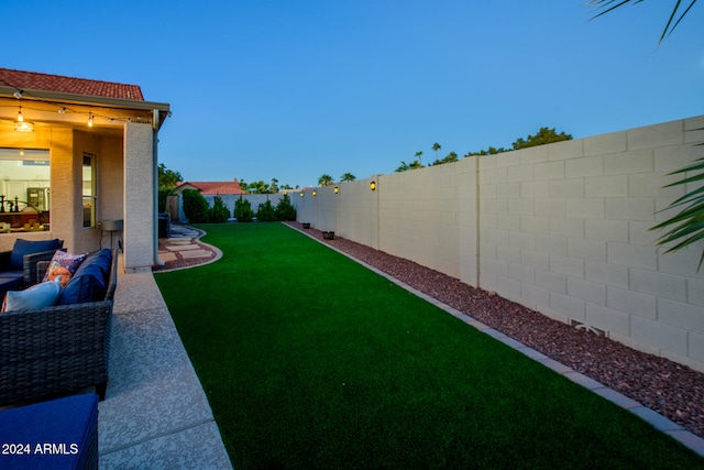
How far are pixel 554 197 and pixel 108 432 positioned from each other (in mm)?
4778

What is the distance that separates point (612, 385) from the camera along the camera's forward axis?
2.80 metres

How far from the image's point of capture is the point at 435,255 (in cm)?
711

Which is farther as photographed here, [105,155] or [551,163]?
[105,155]

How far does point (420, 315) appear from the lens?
459 cm

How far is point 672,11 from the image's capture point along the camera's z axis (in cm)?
172

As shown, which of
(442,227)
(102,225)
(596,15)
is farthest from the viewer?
(102,225)

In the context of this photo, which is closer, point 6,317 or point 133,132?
point 6,317

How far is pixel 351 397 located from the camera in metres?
2.63

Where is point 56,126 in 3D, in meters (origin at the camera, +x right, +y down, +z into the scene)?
(-6.22, -2.30, 7.39)

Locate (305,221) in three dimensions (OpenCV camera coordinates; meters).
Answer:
(-2.59, -0.73, 19.44)

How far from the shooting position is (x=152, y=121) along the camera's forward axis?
718cm

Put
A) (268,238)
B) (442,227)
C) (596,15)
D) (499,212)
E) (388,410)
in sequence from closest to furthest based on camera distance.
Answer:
1. (596,15)
2. (388,410)
3. (499,212)
4. (442,227)
5. (268,238)

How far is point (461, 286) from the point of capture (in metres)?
5.91

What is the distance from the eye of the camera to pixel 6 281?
4.40 metres

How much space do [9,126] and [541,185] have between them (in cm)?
989

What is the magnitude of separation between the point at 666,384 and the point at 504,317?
1.78 metres

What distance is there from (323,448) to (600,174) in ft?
12.1

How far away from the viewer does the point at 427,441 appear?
213 cm

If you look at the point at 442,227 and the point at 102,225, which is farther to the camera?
the point at 102,225

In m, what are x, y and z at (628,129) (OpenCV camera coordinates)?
(2.66, -1.02, 3.38)

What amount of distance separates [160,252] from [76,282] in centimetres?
744

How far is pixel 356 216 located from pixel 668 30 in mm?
10012
